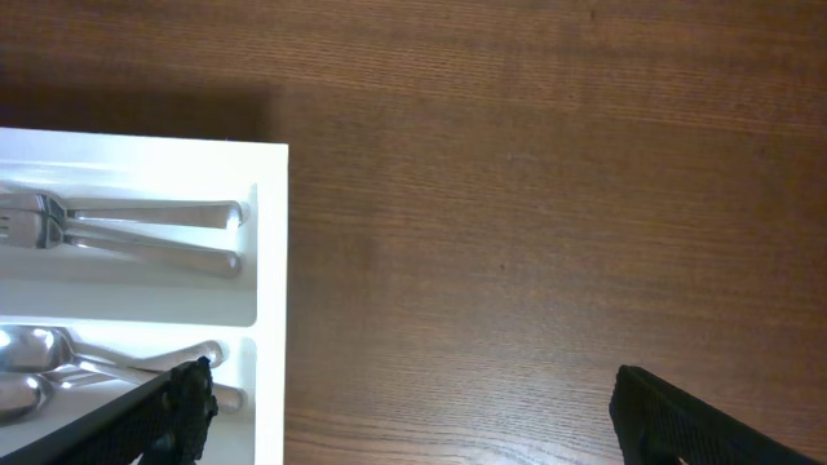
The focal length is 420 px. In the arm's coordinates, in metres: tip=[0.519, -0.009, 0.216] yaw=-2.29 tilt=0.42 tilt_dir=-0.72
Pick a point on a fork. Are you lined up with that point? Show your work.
Fork: pixel (30, 230)
Where the gripper would land: (411, 276)
Error right in the picture ~ -0.272 m
Error up in the picture ~ 0.033 m
Picture right, in the arm's axes = (cos(yaw), sin(yaw)) = (cos(-2.29), sin(-2.29)) = (-0.659, -0.752)
Picture up, in the arm's axes = (-sin(yaw), cos(yaw)) = (0.752, -0.659)
Move = error right * picture right + error up * picture up = -0.272 * (-0.659, -0.752) + 0.033 * (0.752, -0.659) = (0.204, 0.183) m
Goal = tip + move = (0.519, -0.009) + (0.204, 0.183) = (0.723, 0.174) m
Length of the move = sqrt(0.204**2 + 0.183**2) = 0.274 m
Lined up (within 0.02 m)? 0.274 >= 0.02, so no
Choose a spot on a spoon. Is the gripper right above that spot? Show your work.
Spoon: pixel (23, 388)
Where the gripper would land: (411, 276)
Error right in the picture ~ -0.280 m
Error up in the picture ~ -0.082 m
Picture right, in the arm's axes = (cos(yaw), sin(yaw)) = (cos(-2.29), sin(-2.29)) = (-0.659, -0.752)
Picture up, in the arm's axes = (-sin(yaw), cos(yaw)) = (0.752, -0.659)
Move = error right * picture right + error up * picture up = -0.280 * (-0.659, -0.752) + (-0.082) * (0.752, -0.659) = (0.123, 0.265) m
Goal = tip + move = (0.519, -0.009) + (0.123, 0.265) = (0.642, 0.256) m
Length of the move = sqrt(0.123**2 + 0.265**2) = 0.292 m
Lined up (within 0.02 m)? 0.292 >= 0.02, so no
